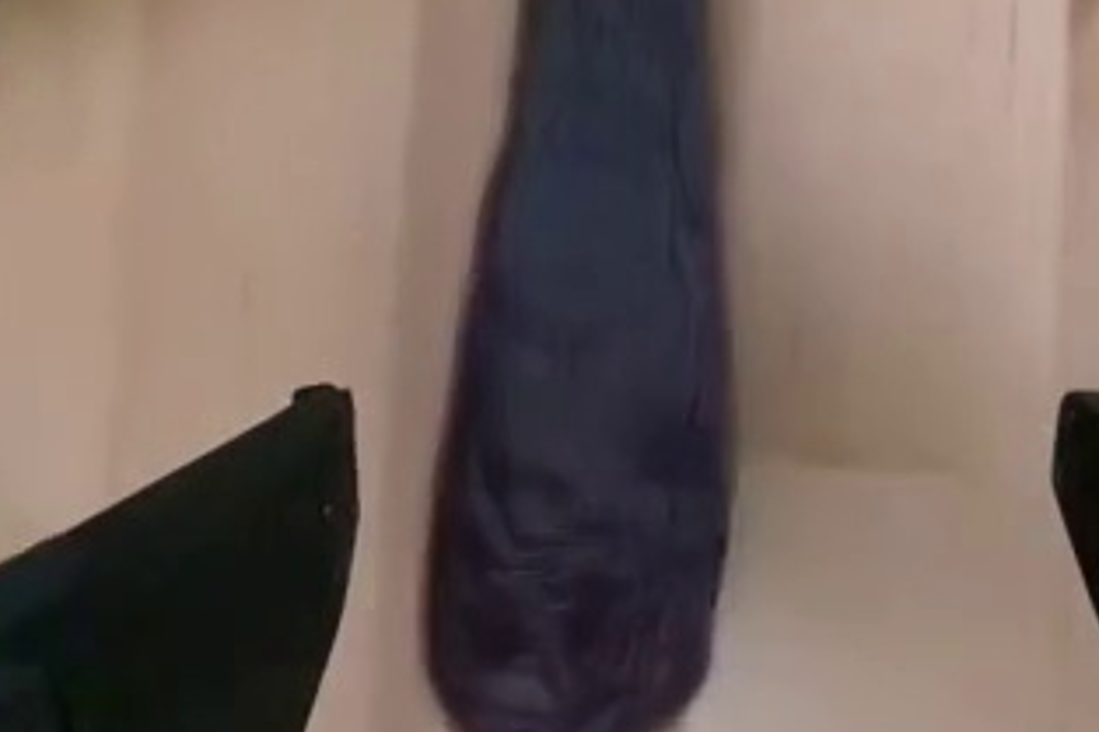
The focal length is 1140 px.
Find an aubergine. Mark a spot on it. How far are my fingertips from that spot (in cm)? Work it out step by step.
Where the fingertips would meet: pixel (726, 434), depth ≈ 10.9 cm
Aubergine: pixel (596, 302), depth ≈ 12.8 cm
Forward = object depth − fingertip depth = 12.8 − 10.9 = 1.9 cm
Right of the fingertips ≈ -1.3 cm
Down from the fingertips ≈ -1.2 cm
Total distance = √(forward² + right² + down²) = √(1.9² + (-1.3)² + (-1.2)²) = 2.6 cm
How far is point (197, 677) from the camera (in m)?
0.073
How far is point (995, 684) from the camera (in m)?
0.150
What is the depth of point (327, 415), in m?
0.099
